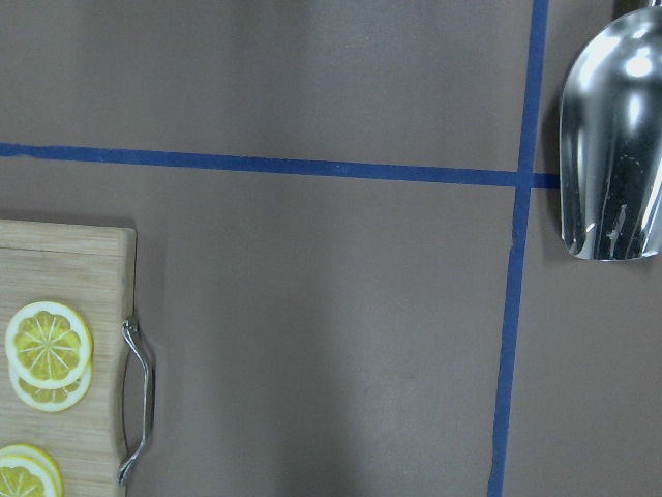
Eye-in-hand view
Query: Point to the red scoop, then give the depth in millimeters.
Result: red scoop not found
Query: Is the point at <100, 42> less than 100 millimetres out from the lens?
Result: no
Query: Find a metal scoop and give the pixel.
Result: <611, 135>
